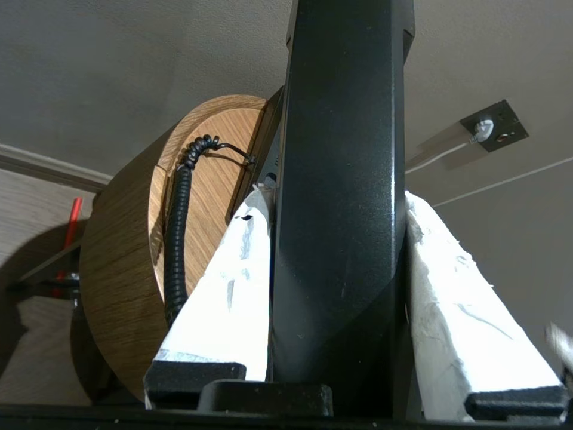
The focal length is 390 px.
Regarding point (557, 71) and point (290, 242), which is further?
point (557, 71)

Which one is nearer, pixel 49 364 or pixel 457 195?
pixel 49 364

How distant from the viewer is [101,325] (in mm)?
394

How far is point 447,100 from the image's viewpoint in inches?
27.36

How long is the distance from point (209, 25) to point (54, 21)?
7.25 inches

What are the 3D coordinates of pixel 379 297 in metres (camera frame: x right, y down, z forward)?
(0.021, 0.019, 0.088)

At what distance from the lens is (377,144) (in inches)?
3.90

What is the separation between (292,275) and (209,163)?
348mm

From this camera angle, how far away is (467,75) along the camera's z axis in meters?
0.63

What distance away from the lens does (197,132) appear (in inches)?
16.45

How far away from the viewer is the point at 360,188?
0.315 feet

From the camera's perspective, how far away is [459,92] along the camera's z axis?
676 mm

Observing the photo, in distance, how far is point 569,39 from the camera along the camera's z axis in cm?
57.3

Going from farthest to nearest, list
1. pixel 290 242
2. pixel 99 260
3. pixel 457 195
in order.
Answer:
1. pixel 457 195
2. pixel 99 260
3. pixel 290 242

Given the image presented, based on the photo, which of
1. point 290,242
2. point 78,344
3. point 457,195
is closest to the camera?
point 290,242

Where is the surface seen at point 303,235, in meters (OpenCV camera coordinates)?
(0.004, 0.005, 0.094)

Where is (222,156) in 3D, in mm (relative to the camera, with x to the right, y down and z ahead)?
(-69, -65, 439)

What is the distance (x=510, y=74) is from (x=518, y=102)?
3.51 inches

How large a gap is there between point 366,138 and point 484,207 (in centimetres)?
104.4

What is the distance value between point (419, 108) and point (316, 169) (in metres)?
0.69

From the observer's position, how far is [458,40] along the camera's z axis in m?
0.57

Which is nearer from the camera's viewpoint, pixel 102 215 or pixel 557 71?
pixel 102 215

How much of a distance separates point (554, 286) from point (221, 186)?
813 mm
